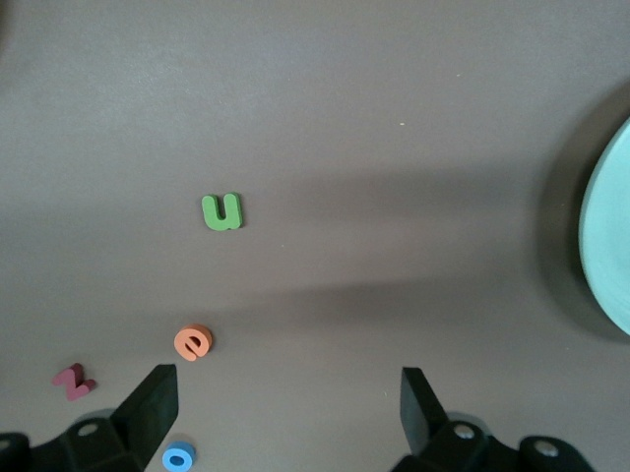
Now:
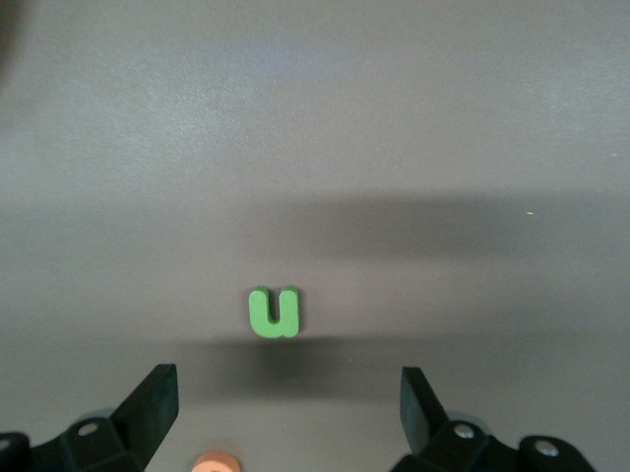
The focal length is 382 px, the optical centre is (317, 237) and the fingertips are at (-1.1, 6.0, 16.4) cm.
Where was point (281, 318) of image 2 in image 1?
[227, 215]
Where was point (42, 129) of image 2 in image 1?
[37, 85]
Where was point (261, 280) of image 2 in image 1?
[210, 190]
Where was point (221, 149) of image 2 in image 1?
[171, 92]
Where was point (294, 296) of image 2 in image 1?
[235, 197]
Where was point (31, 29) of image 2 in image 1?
[18, 7]
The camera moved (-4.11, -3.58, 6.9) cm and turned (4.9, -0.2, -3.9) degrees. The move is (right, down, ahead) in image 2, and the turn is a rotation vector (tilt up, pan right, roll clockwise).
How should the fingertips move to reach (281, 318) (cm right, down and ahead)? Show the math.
Same point in image 1: (227, 215)
Lens distortion: small
With the camera's turn undone = (227, 215) rotated by (-4.9, 0.2, 3.9) degrees = (229, 242)
Parallax in y = 242 - 318 = -76 px
Pixels from centre = 242 - 237 = 5 px
Depth = (focal length * move down - pixels from centre * move ahead) / parallax = (382 * (-3.58) - 5 * 6.9) / (-76) = (-1367.56 - 34.5) / (-76) = -1402.06 / (-76) = 18.4 cm
Right of the camera = (x - centre x) * depth / focal length = (281 - 317) * 18.4 / 382 = -1.7 cm
Down from the camera = (y - centre y) * depth / focal length = (318 - 237) * 18.4 / 382 = 3.9 cm
Offset = (right, down, depth) - fingertips = (-1.7, 3.9, 18.4) - (-1.1, 6.0, 16.4) = (-0.6, -2.1, 2.0) cm
Between the fingers? no
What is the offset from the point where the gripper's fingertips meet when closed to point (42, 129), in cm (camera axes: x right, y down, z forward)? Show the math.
Same point in image 1: (37, 85)
Lens distortion: small
With the camera's turn undone = (37, 85) rotated by (-4.9, 0.2, 3.9) degrees = (57, 104)
Parallax in y = 104 - 129 = -25 px
Pixels from centre = 104 - 237 = -133 px
Depth = (focal length * move down - pixels from centre * move ahead) / parallax = (382 * (-3.58) - (-133) * 6.9) / (-25) = (-1367.56 - (-917.7)) / (-25) = -449.86 / (-25) = 18.0 cm
Right of the camera: about -13.1 cm
Down from the camera: about -5.2 cm
Offset = (right, down, depth) - fingertips = (-13.1, -5.2, 18.0) - (-1.1, 6.0, 16.4) = (-12.0, -11.2, 1.6) cm
Between the fingers? no
